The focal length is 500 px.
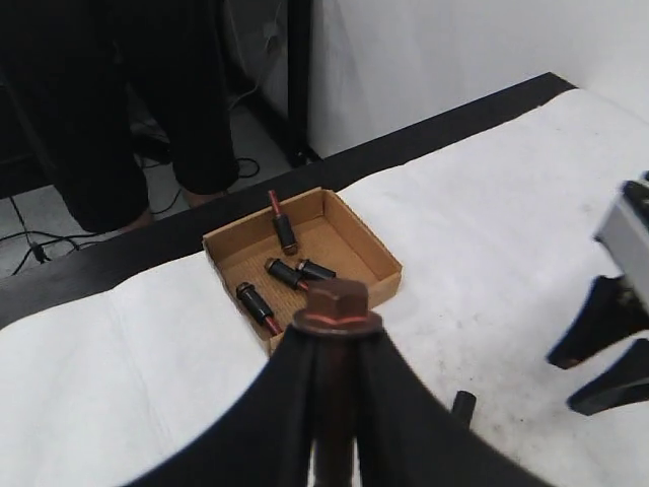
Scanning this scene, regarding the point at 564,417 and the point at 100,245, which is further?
the point at 100,245

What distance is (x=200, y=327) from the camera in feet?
1.64

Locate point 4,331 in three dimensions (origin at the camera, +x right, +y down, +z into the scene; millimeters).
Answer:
(-312, 106, 491)

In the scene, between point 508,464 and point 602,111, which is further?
point 602,111

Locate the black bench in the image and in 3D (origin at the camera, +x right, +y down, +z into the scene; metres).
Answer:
(446, 127), at (0.179, -0.140, 0.742)

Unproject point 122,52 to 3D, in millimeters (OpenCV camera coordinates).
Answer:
(-341, -285, 848)

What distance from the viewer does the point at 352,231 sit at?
566 mm

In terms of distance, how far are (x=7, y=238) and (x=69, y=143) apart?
82.3cm

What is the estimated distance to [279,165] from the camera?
1.76m

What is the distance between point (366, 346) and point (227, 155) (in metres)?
1.05

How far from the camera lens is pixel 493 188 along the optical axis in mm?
652

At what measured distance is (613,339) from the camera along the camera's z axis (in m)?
0.34

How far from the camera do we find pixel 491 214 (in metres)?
0.62

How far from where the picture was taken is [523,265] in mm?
564

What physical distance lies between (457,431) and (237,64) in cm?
202.8

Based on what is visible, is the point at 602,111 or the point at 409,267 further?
the point at 602,111

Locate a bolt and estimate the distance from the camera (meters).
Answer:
[336, 304], 0.108 meters

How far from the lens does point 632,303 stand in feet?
1.01

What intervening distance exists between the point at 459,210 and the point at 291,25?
1.01 m
